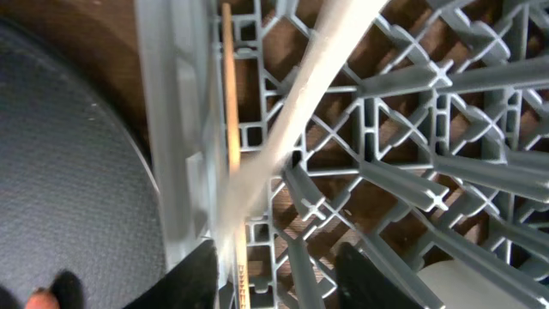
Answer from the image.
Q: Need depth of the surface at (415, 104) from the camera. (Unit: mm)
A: 194
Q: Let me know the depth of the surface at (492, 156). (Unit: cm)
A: 19.5
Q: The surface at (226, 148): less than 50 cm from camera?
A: yes
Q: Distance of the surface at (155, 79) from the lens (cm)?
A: 9.7
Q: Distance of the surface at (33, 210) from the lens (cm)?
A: 20.3
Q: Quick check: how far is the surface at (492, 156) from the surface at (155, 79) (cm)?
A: 22.2
